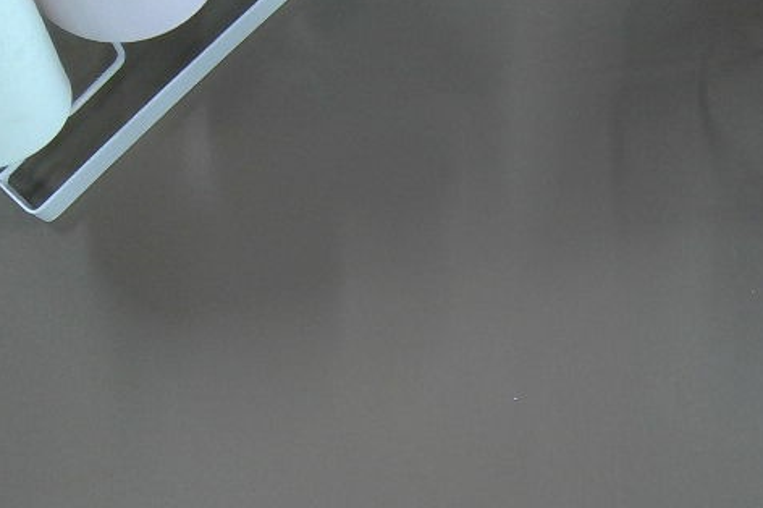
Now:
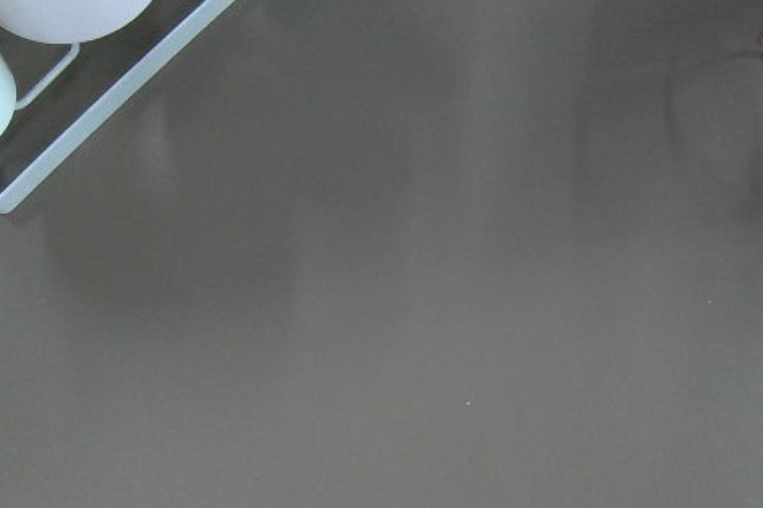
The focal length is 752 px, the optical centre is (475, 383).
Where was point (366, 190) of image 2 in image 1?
[407, 190]
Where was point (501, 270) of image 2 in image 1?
[544, 266]
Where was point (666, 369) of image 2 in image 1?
[712, 360]
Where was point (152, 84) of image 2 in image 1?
[194, 93]
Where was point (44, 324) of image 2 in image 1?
[89, 330]
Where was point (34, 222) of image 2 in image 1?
[79, 230]
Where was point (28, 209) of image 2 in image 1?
[70, 217]
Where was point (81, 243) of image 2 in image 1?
[126, 249]
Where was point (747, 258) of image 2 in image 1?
out of view
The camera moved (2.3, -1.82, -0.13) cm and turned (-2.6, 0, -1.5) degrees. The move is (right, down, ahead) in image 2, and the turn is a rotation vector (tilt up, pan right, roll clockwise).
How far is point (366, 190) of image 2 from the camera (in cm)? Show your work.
In image 1: (407, 190)
Lens distortion: small
Without the rotation = (407, 190) rotated by (2.6, 0, 1.5) degrees = (412, 151)
Parallax in x = 412 - 366 = 46 px
Pixels from centre = 412 - 475 = -63 px
Depth = (focal length * move right - pixels from centre * move ahead) / parallax = (752 * 2.3 - (-63) * (-0.13)) / 46 = (1729.6 - 8.19) / 46 = 1721.41 / 46 = 37.4 cm
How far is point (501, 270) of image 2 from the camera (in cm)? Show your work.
In image 1: (544, 266)
Lens distortion: small
Without the rotation = (544, 266) rotated by (2.6, 0, 1.5) degrees = (548, 233)
Parallax in x = 548 - 501 = 47 px
Pixels from centre = 548 - 475 = 73 px
Depth = (focal length * move right - pixels from centre * move ahead) / parallax = (752 * 2.3 - 73 * (-0.13)) / 47 = (1729.6 - (-9.49)) / 47 = 1739.09 / 47 = 37.0 cm
